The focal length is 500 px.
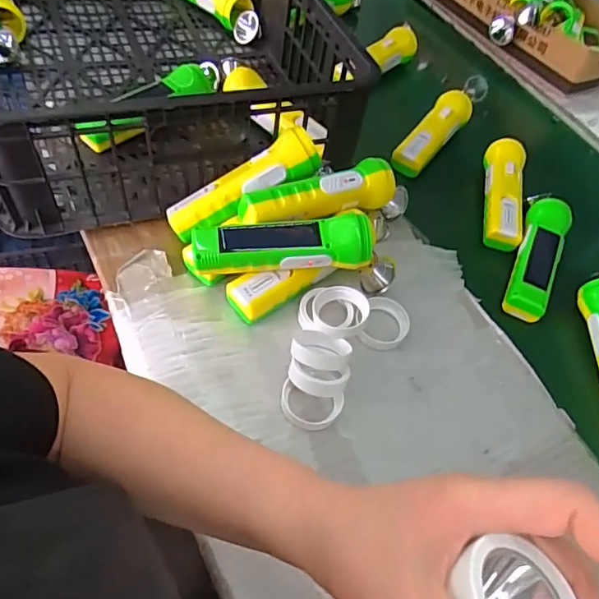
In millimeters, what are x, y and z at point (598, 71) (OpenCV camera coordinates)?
(411, -312, 690)

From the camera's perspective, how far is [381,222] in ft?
1.825

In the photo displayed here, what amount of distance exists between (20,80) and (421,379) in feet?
1.898

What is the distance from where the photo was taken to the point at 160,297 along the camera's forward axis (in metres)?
0.480

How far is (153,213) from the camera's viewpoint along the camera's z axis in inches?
21.09

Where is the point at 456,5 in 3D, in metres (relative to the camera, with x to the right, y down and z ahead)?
(0.244, -0.454, 0.792)

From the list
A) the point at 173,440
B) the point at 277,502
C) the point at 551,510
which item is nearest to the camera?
the point at 551,510

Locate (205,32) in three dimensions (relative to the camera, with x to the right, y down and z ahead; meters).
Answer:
(-0.133, -0.379, 0.740)

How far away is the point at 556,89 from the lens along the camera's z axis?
0.729 meters

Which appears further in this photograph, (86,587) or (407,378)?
(407,378)

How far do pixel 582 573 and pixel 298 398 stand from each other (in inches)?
10.75

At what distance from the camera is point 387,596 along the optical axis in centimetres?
18.4

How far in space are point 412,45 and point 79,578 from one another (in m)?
0.745

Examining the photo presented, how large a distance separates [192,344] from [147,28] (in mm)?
505

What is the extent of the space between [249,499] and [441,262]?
0.373 m

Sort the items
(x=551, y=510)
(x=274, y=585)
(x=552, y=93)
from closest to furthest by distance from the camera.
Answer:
(x=551, y=510)
(x=274, y=585)
(x=552, y=93)

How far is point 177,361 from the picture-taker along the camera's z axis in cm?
43.8

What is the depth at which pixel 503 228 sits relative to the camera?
0.547 meters

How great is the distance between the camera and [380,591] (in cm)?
18.7

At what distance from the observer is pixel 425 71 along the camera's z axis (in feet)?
3.043

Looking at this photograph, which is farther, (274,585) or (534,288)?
(534,288)

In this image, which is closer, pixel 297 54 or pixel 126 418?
pixel 126 418

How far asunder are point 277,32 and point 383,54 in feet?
0.495
